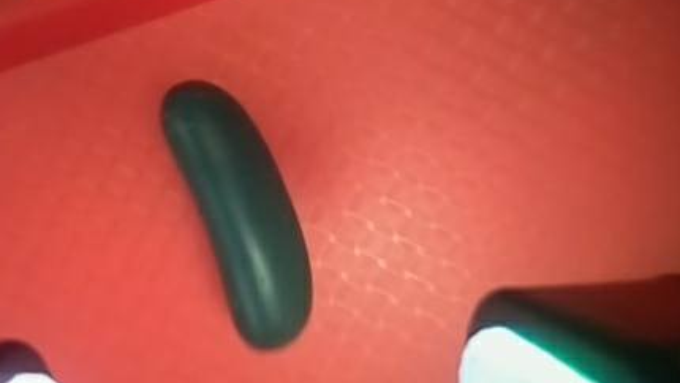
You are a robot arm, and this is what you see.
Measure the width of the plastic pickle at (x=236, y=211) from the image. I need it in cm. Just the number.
2.4

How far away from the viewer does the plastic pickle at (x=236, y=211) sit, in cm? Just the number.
14.3

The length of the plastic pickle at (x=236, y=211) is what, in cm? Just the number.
7.9

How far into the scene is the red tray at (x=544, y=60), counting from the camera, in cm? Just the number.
16.8

